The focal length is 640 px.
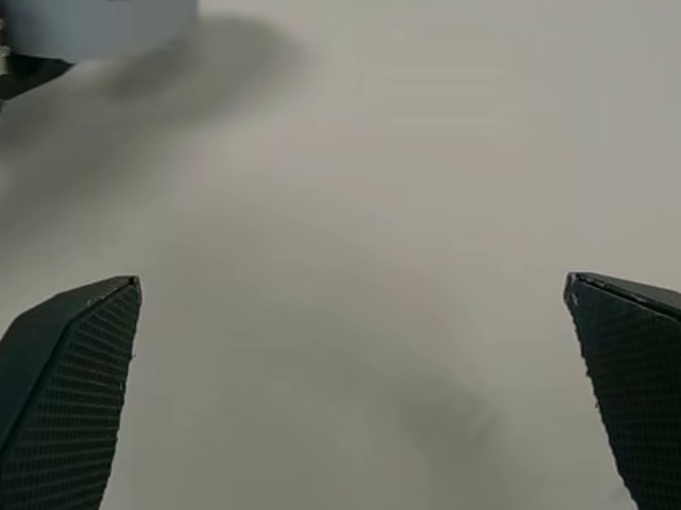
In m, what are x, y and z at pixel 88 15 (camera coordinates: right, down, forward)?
(-0.085, -0.081, 0.204)

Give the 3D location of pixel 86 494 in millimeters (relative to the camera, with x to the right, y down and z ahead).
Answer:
(-31, 29, 76)

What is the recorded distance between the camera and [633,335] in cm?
8.9

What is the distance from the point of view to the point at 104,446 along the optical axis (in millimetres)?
84

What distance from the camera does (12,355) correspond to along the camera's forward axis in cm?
6.9

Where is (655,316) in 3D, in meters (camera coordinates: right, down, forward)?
(0.039, 0.008, 0.084)

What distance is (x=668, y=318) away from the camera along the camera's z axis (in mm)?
81

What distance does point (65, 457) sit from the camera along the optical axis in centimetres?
7.0

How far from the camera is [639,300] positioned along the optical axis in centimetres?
8.9

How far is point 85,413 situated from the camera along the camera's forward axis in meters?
0.08

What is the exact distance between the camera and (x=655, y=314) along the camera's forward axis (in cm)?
8.4

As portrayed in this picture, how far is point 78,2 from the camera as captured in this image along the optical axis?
0.20m
